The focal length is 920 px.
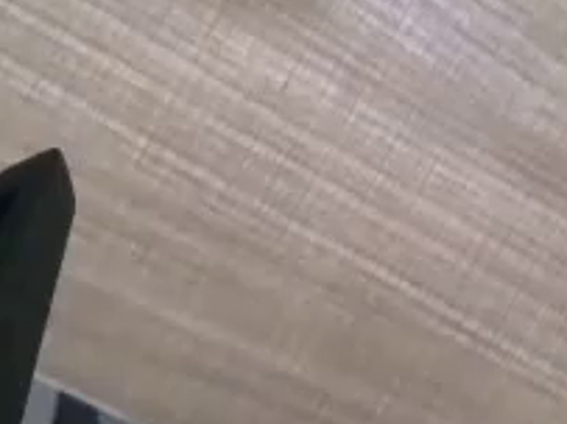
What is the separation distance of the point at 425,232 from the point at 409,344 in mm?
33

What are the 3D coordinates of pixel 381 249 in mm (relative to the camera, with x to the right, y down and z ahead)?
(28, 11, 259)

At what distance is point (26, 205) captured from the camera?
0.112 m

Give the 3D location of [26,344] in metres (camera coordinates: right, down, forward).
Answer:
(-0.030, 0.016, 0.111)

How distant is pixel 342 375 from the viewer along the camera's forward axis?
260 mm

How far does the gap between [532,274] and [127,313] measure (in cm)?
11.7

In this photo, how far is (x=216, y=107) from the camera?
251mm

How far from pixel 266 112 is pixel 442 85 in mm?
51

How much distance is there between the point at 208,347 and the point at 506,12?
0.127m

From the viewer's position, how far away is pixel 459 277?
26.2 centimetres

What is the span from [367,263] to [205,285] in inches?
1.81

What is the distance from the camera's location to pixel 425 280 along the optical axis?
261 millimetres

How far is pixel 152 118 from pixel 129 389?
0.074 metres

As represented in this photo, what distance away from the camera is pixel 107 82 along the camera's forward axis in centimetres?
24.7

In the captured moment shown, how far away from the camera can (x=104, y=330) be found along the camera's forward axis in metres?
0.252

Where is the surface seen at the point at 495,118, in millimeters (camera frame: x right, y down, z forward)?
(62, -27, 260)

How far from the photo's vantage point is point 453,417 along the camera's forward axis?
0.264m

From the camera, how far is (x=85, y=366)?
0.252 meters
